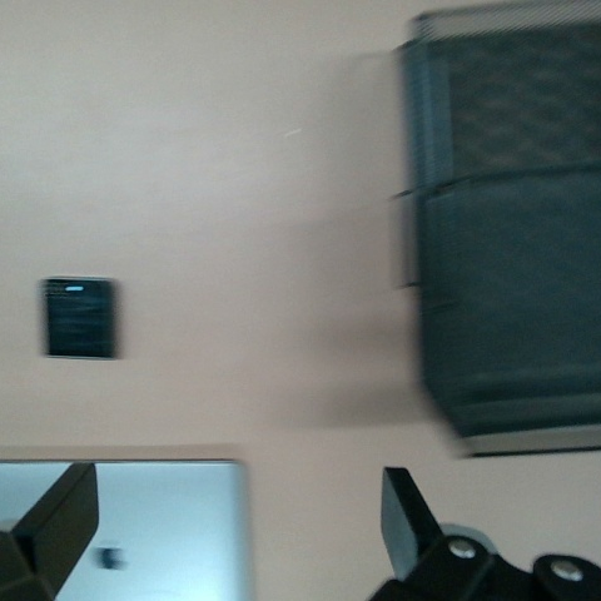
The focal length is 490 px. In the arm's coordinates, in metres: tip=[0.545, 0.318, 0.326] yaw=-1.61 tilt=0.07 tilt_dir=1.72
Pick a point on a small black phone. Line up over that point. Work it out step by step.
Small black phone: at (79, 303)
Spot straight below the gripper: (283, 319)
Error right in the picture ≈ -0.211 m
Error up in the picture ≈ 0.018 m
Picture right, in the arm's axes = (cos(yaw), sin(yaw)) = (cos(-1.61), sin(-1.61)) = (-0.039, -0.999)
Picture up, in the arm's axes = (-sin(yaw), cos(yaw)) = (0.999, -0.039)
Move = error right × picture right + error up × picture up = -0.211 × (-0.039, -0.999) + 0.018 × (0.999, -0.039) = (0.026, 0.210) m
Goal = tip + move = (0.545, 0.318) + (0.026, 0.210) = (0.571, 0.528) m
Distance to move = √(0.026² + 0.210²) = 0.212 m
Already lined up (within 0.02 m)? 0.212 ≥ 0.02, so no
